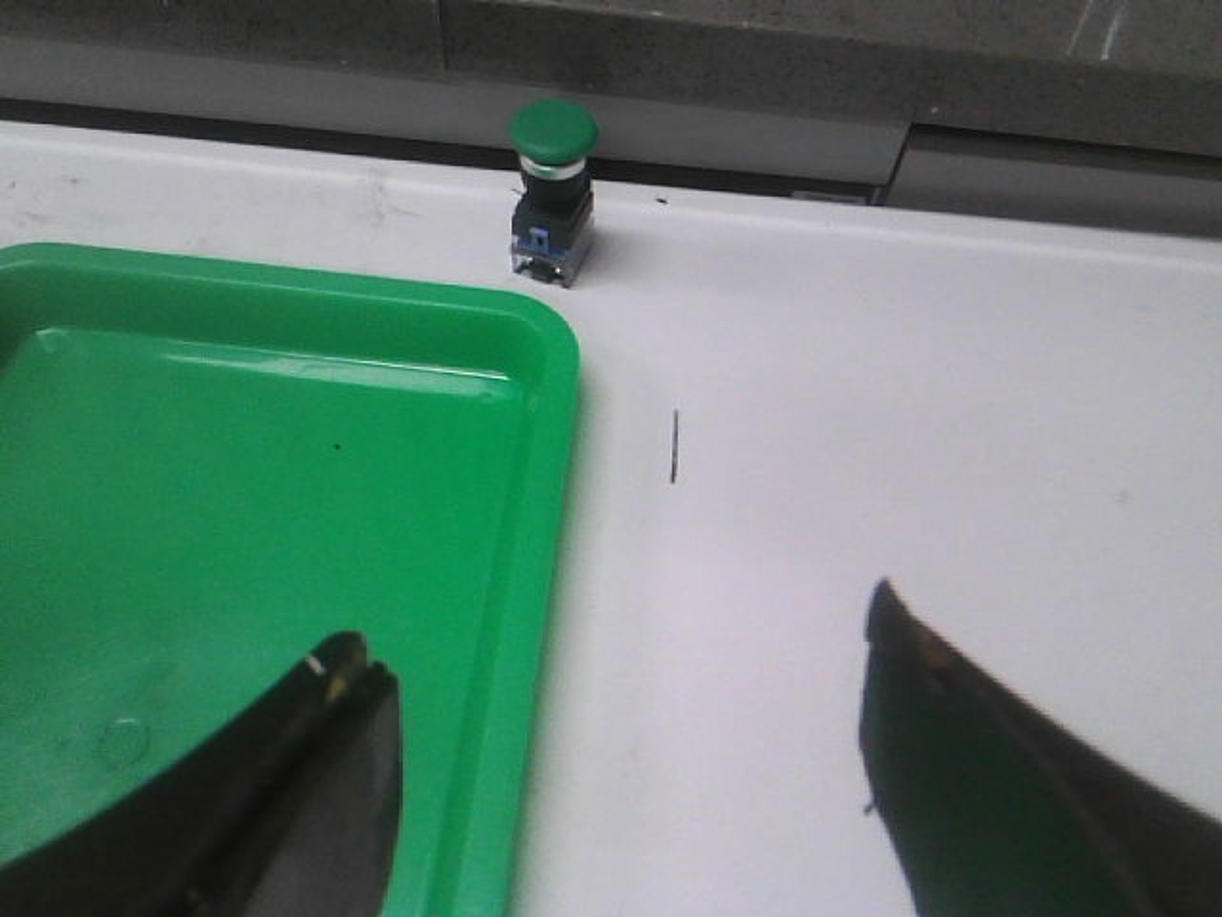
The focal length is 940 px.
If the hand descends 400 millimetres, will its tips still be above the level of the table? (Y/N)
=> N
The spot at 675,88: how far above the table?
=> Around 62 millimetres
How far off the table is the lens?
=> Around 314 millimetres
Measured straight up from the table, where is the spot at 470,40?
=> Around 76 millimetres
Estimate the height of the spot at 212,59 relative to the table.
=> Around 48 millimetres
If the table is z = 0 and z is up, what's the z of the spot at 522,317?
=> Around 30 millimetres
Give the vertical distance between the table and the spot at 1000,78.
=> Around 84 millimetres
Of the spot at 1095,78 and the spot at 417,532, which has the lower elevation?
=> The spot at 417,532
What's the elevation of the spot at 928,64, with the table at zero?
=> Around 87 millimetres
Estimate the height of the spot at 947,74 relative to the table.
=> Around 83 millimetres
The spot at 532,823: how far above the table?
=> Around 0 millimetres
